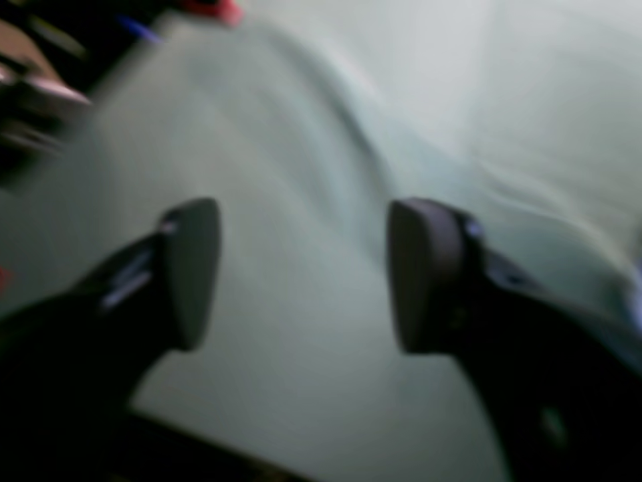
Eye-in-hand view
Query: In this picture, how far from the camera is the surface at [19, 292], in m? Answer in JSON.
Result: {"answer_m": 0.247}
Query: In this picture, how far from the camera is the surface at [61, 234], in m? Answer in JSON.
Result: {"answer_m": 0.269}
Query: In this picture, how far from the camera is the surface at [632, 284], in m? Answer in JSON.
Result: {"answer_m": 0.244}
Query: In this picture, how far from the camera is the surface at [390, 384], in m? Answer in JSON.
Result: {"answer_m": 0.219}
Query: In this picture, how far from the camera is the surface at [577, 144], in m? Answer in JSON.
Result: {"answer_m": 0.307}
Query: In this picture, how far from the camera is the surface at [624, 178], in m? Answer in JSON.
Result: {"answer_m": 0.292}
